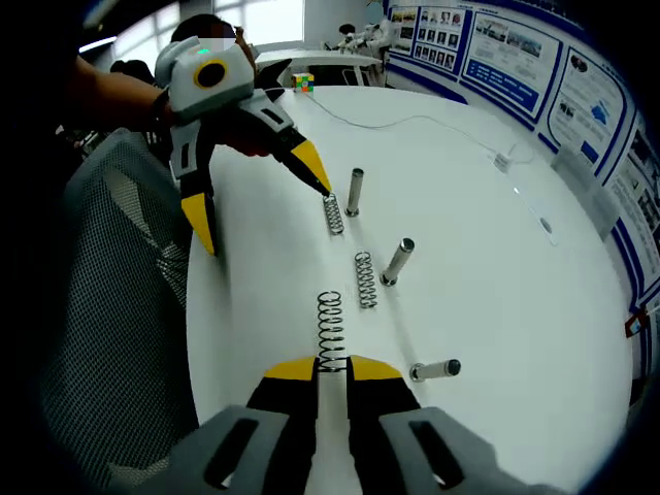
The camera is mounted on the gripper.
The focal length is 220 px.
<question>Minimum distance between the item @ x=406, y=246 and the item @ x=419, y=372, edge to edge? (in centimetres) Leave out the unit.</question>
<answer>7.6</answer>
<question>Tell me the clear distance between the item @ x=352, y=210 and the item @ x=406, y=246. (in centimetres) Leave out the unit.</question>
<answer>7.7</answer>
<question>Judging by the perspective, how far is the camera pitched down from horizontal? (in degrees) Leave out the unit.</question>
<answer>56</answer>
